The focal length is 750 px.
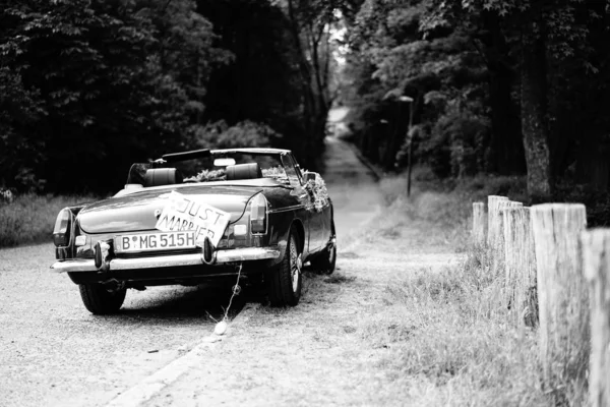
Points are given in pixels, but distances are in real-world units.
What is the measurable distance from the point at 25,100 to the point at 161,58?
13.2 meters

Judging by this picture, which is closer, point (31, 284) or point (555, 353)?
point (555, 353)

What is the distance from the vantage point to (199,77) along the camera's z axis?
3638 centimetres

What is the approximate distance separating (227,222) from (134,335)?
1.22 meters

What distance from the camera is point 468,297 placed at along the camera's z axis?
6211mm

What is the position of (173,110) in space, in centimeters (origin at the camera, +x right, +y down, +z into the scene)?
(-501, -354, 2861)

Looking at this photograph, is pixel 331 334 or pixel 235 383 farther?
pixel 331 334

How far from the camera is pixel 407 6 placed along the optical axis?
2247cm

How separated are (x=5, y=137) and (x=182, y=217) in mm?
14132

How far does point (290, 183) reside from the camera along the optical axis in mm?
8359

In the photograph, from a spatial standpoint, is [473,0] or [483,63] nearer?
[473,0]

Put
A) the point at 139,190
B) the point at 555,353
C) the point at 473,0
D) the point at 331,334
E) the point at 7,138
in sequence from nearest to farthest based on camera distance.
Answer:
1. the point at 555,353
2. the point at 331,334
3. the point at 139,190
4. the point at 473,0
5. the point at 7,138

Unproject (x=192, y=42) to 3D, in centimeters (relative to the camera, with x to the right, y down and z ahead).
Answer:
(-502, -720, 3362)

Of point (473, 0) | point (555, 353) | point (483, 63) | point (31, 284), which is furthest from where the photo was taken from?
point (483, 63)

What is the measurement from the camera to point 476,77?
26531 mm

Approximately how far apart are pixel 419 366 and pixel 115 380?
1.92m

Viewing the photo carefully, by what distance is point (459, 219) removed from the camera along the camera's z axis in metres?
19.9

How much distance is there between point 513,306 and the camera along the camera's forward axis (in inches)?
226

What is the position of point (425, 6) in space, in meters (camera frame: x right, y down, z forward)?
(3.08, -5.04, 19.25)

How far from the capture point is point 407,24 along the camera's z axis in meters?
26.1

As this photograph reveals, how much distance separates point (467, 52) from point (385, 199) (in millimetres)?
15764

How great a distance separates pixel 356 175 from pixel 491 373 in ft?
200

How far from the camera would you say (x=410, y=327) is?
5.67 m
